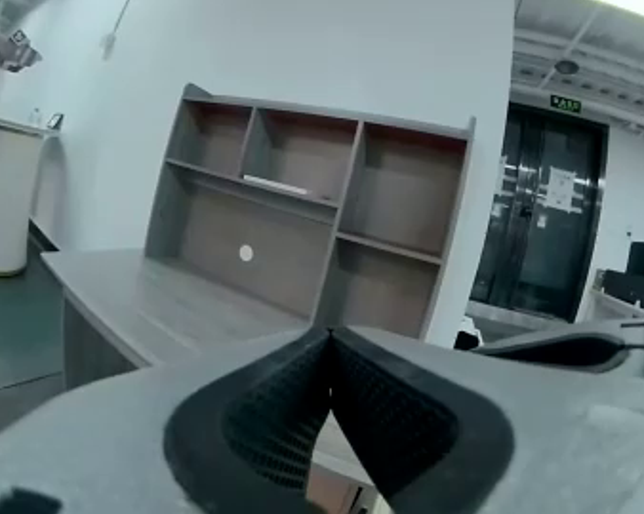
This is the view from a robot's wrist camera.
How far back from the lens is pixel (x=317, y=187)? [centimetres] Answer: That's 79.3 centimetres.
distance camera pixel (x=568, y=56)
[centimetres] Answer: It's roughly 154.9 centimetres from the lens.
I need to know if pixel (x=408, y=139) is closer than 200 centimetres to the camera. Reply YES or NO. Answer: YES
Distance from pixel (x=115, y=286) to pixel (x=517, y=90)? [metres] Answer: It comes to 3.590 metres.
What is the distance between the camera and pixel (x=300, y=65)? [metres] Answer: I'd say 0.775 metres.
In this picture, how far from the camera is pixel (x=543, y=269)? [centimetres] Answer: Close to 293.5 centimetres.
